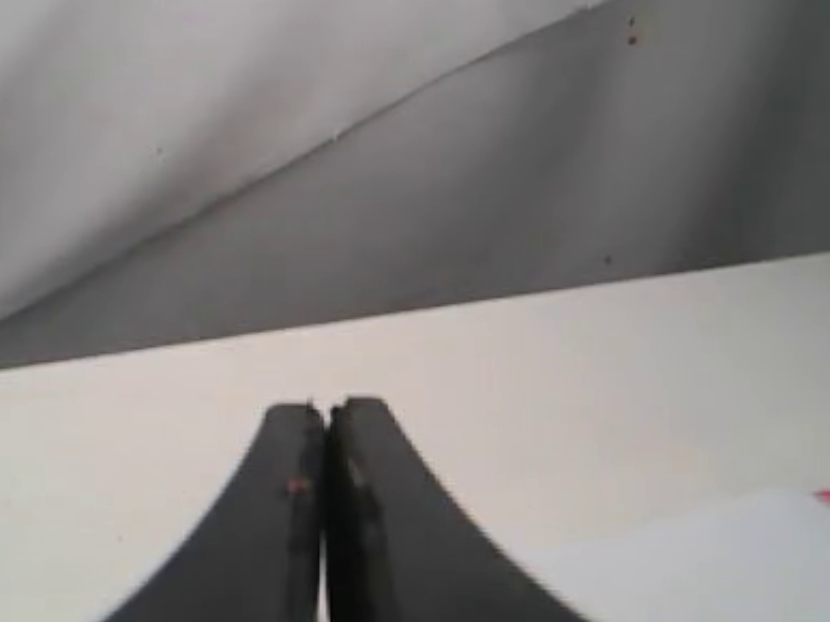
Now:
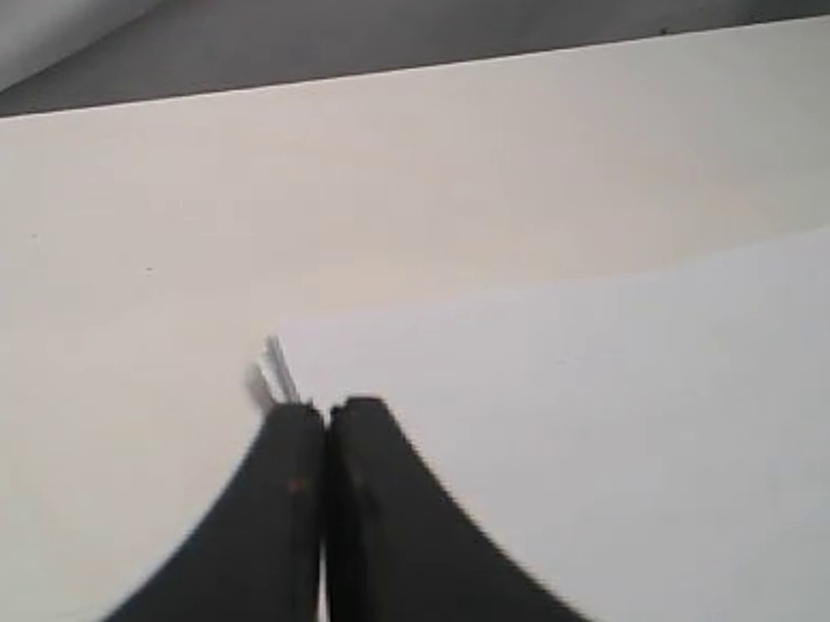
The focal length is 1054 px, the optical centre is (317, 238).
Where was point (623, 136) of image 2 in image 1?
[569, 393]
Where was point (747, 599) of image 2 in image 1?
out of view
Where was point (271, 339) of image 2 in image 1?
out of view
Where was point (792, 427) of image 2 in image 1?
out of view
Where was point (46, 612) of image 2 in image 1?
out of view
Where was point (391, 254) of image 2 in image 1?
hidden
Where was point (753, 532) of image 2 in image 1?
out of view
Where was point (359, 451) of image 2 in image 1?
on the gripper
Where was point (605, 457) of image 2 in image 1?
out of view
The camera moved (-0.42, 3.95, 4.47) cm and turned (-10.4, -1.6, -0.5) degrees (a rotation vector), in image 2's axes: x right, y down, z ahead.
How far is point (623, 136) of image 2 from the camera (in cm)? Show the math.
In image 1: (569, 393)
Lens distortion: small
Without the rotation = (569, 393) rotated by (10.4, 1.6, 0.5) degrees = (597, 203)
Disparity in y = 203 − 136 = 67 px
Pixels from centre = 203 − 238 = -35 px
Depth = (focal length × move down − pixels from centre × move ahead) / disparity = (1054 × 3.95 − (-35) × 4.47) / 67 = (4163.3 − (-156.45)) / 67 = 4319.75 / 67 = 64.5 cm
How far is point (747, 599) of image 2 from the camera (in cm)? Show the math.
In image 1: out of view, so can't triangulate
Depth ≈ 34.5 cm
